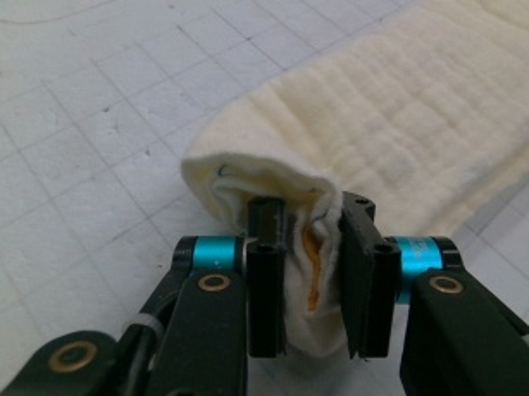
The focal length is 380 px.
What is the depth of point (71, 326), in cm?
10.0
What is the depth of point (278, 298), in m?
0.076
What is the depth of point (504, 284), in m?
0.116
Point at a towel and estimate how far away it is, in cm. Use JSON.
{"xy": [412, 121], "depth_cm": 10.4}
